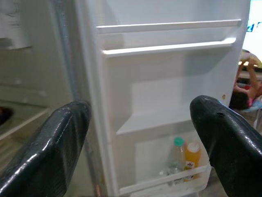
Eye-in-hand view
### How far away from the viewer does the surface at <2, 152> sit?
526 millimeters

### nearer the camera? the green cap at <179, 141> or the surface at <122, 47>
the surface at <122, 47>

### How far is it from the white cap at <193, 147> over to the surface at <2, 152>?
627 millimeters

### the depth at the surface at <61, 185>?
66 millimeters

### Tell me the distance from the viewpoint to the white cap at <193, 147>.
566 millimeters

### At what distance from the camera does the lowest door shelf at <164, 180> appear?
559 millimeters

